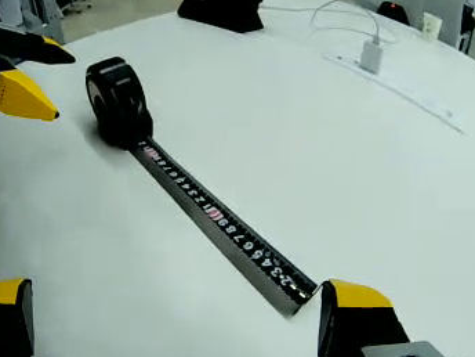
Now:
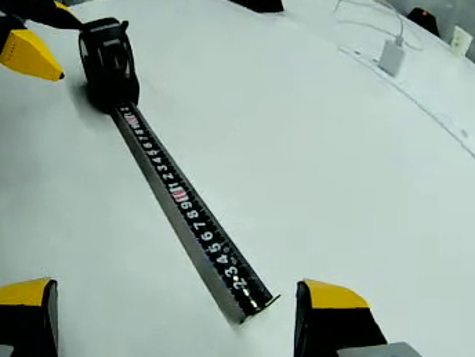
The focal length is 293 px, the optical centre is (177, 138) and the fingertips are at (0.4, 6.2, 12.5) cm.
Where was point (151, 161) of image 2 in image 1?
[181, 188]
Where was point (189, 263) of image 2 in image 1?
[235, 273]
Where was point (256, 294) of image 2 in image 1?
[303, 286]
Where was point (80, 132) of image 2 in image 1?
[103, 171]
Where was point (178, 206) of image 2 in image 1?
[217, 225]
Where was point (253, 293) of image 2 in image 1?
[300, 286]
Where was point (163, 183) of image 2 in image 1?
[198, 206]
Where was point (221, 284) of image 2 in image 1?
[270, 282]
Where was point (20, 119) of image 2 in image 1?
[39, 166]
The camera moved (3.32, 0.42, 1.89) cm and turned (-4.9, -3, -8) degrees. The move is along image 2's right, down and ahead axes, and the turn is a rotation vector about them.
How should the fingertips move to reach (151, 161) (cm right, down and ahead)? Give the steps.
Same point in image 1: (181, 188)
Lens distortion: small
Without the rotation = (181, 188) rotated by (4.9, 3, 8) degrees = (191, 164)
Disparity in x = 191 - 151 = 40 px
Pixels from centre = 191 - 177 = 14 px
Depth = (focal length * move right - pixels from centre * move ahead) / disparity = (293 * 3.32 - 14 * 1.89) / 40 = (972.76 - 26.46) / 40 = 946.3 / 40 = 23.7 cm
Right of the camera = (x - centre x) * depth / focal length = (151 - 177) * 23.7 / 293 = -2.1 cm
Down from the camera = (y - centre y) * depth / focal length = (161 - 138) * 23.7 / 293 = 1.9 cm
From the fingertips = (right, down, depth) - fingertips = (-2.1, 1.9, 23.7) - (0.4, 6.2, 12.5) = (-2.5, -4.3, 11.2) cm
Between the fingers? no
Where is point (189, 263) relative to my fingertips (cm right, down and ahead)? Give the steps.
Same point in image 1: (235, 273)
Lens distortion: too large to triangulate
Depth by eye ≈ 18.6 cm
Right of the camera ≈ 0.9 cm
Down from the camera ≈ 8.5 cm
From the fingertips = (right, down, depth) - fingertips = (0.9, 8.5, 18.6) - (0.4, 6.2, 12.5) = (0.5, 2.3, 6.1) cm
Between the fingers? no
